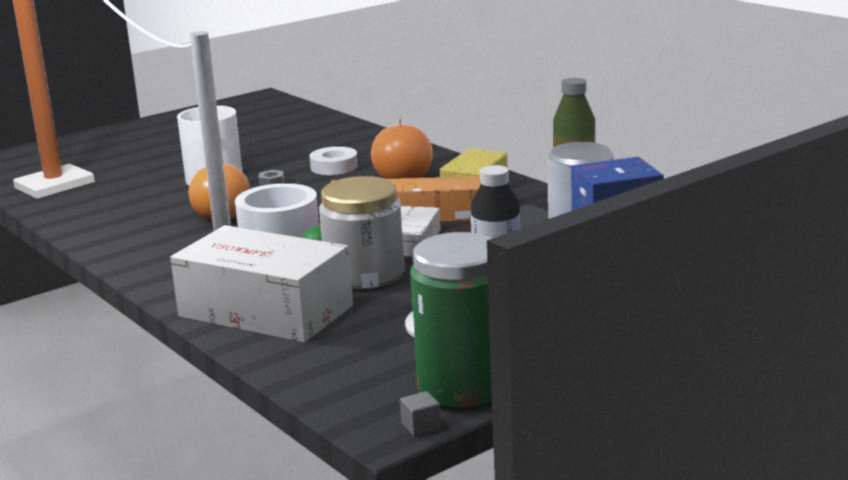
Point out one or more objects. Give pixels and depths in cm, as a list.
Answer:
- cube [420, 413]: 105.9 cm

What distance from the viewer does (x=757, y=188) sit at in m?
0.92

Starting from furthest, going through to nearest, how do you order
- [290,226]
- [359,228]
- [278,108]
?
[278,108] → [290,226] → [359,228]

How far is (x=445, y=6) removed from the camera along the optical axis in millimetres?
6666

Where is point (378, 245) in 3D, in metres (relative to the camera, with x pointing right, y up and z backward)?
(-0.048, -0.006, -1.329)

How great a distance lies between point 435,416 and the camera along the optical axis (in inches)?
41.99

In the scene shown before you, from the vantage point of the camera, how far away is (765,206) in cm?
93.3

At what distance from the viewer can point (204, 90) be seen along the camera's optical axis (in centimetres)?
135.5

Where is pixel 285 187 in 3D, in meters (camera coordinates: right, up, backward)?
(-0.170, 0.064, -1.534)

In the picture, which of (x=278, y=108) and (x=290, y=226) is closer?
(x=290, y=226)

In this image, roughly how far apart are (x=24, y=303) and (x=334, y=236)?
7.330ft

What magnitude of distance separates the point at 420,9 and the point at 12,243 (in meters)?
3.71

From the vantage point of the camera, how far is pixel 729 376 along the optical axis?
0.96m

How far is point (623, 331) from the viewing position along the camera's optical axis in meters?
0.87

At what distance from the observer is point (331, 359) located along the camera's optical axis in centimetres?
120.5

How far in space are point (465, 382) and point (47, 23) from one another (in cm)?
242.8

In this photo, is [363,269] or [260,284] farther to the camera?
[363,269]

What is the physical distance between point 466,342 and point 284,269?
0.818ft
